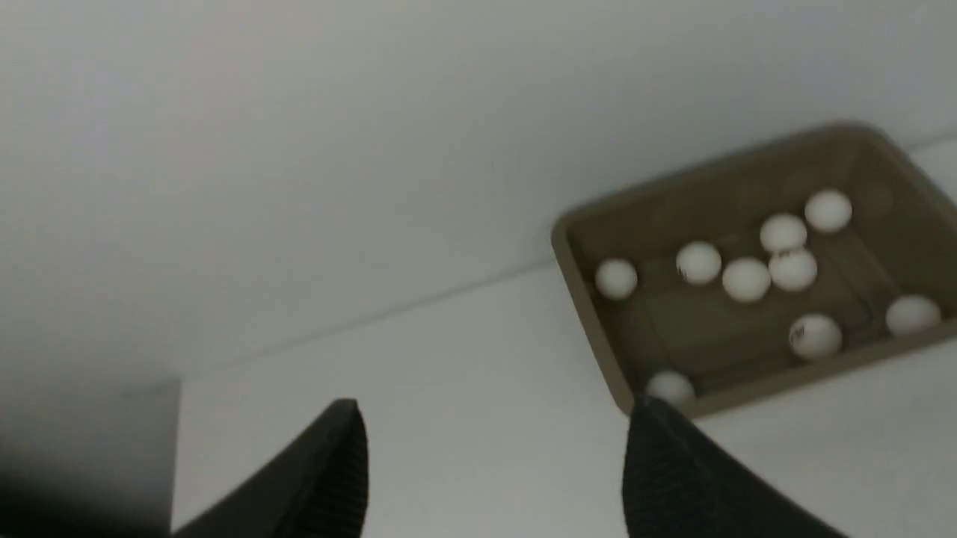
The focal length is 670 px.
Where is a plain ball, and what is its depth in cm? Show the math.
Pixel: (699, 258)
Endpoints: (679, 272), (718, 253)
Size in pixels = sqrt((718 - 679)**2 + (272 - 253)**2) = 43 px
Physical size ~ 3.8 cm
Distance = focal length * physical size / size in pixels = 670 * 3.8 / 43 = 59.2 cm
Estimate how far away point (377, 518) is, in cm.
58.8
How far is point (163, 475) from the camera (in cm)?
87.7
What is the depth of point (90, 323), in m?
0.61
